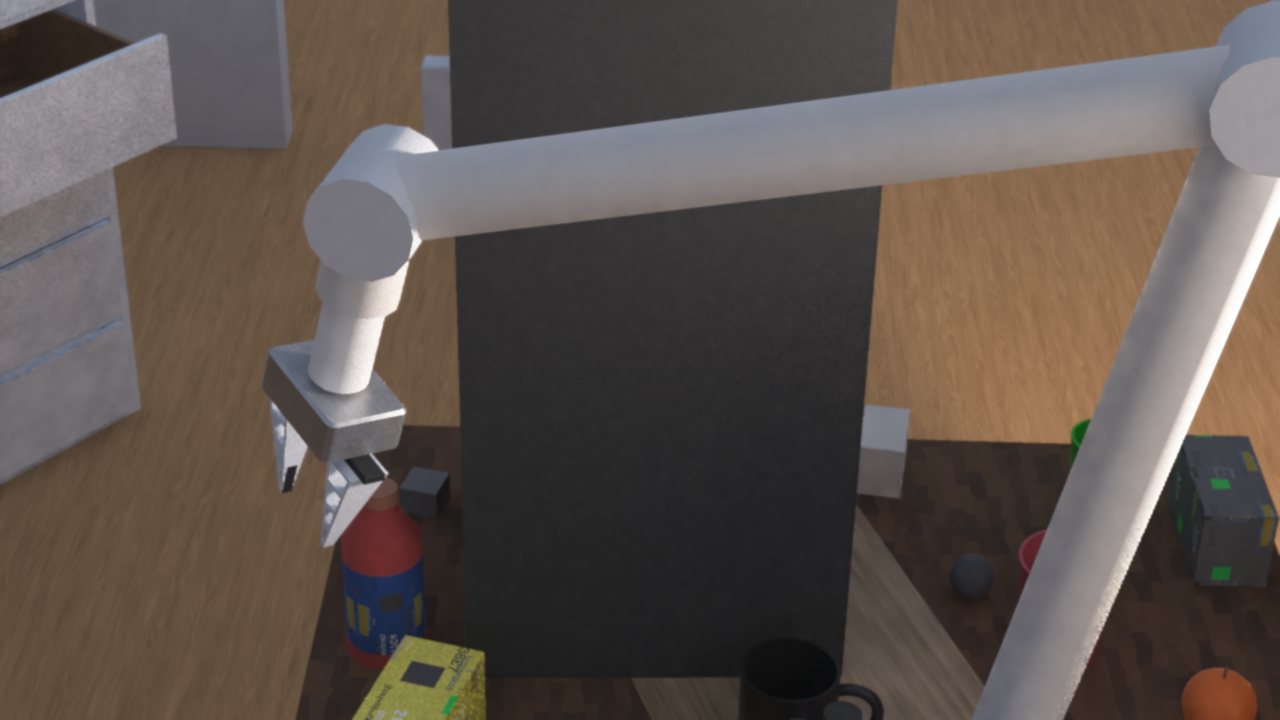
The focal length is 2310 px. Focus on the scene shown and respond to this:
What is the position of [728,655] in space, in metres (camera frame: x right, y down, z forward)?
(0.074, 0.248, 1.934)

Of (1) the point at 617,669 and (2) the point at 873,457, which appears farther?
(2) the point at 873,457

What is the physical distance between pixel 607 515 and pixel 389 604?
0.206 meters

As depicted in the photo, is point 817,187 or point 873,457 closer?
point 817,187

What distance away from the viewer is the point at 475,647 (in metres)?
1.923

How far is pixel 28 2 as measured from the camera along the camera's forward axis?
2955mm

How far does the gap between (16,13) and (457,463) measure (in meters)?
1.107

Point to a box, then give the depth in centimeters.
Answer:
(1222, 511), 203.0 centimeters

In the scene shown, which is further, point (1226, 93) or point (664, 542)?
point (664, 542)

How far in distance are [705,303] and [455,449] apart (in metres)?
0.544

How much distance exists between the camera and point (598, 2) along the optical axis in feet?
5.304

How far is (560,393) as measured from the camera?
1.790 meters

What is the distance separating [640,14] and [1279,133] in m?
0.535

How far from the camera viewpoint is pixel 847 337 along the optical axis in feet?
5.803

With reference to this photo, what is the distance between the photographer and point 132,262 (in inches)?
148.05

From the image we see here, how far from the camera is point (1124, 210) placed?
397.1 centimetres

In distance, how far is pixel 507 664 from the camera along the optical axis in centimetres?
193.3

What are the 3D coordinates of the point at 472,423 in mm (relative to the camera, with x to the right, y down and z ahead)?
(-131, 50, 1803)
